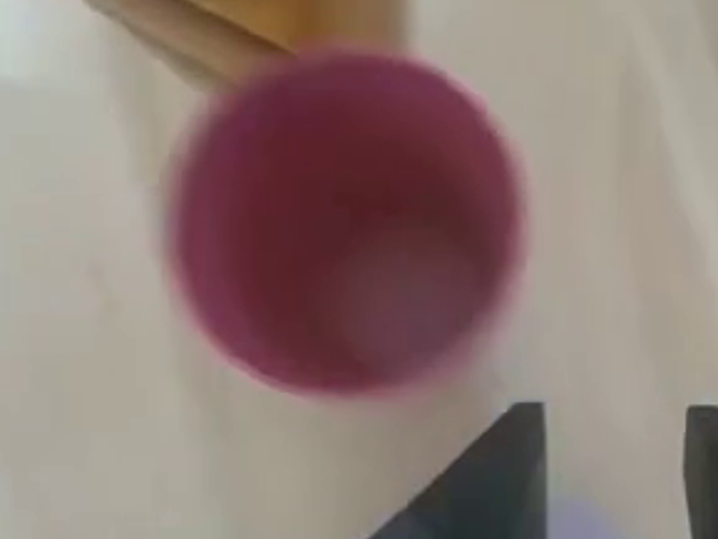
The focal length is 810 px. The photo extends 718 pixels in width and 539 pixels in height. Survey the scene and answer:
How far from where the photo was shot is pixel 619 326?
0.287 m

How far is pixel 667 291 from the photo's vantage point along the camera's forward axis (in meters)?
0.287

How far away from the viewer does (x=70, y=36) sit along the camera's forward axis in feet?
1.271

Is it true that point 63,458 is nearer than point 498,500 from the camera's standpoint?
No

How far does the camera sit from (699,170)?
0.332m

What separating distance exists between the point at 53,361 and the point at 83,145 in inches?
3.64

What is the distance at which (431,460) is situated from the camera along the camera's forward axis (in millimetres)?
290

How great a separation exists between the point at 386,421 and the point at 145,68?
0.193 meters

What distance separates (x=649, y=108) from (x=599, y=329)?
0.289 feet

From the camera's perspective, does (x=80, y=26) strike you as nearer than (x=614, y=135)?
No

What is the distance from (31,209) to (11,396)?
0.078m

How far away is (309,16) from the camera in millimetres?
214

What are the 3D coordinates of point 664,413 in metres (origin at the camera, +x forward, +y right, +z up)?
(0.280, 0.111, -0.053)

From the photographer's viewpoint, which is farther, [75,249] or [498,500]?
[75,249]

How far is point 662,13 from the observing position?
1.131 feet

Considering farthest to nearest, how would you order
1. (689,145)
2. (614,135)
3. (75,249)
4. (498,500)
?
1. (75,249)
2. (689,145)
3. (614,135)
4. (498,500)

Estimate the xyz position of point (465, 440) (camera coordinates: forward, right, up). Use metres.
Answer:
(0.290, 0.039, -0.062)

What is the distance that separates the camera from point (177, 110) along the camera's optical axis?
1.229 ft

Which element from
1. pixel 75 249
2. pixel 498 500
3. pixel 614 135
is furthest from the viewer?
pixel 75 249

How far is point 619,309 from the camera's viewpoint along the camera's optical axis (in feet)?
0.945

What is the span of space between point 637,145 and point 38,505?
0.281 meters

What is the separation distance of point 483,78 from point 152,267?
0.161 meters

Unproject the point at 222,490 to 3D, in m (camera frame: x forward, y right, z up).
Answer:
(0.347, -0.055, -0.092)
